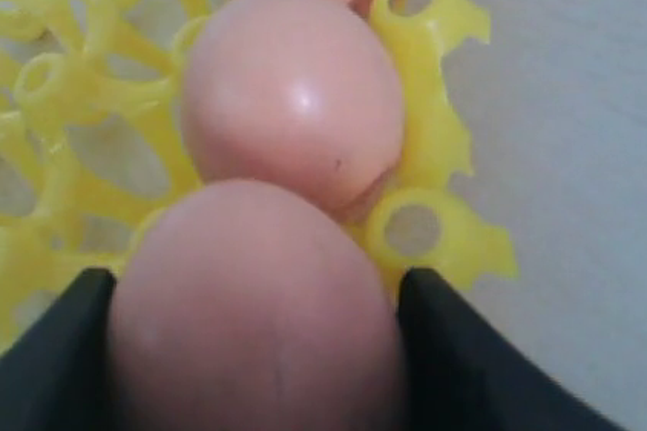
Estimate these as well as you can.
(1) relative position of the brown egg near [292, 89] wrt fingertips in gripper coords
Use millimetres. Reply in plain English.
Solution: About 6mm right, 32mm up and 23mm forward.
